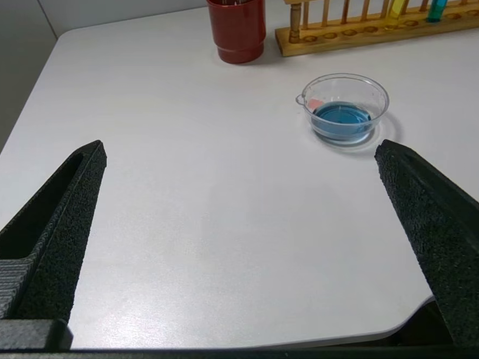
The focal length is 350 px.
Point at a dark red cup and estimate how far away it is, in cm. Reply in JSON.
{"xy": [238, 25], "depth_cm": 46.8}
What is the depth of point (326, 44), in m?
0.490
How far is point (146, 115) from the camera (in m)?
0.459
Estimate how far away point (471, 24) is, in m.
0.483
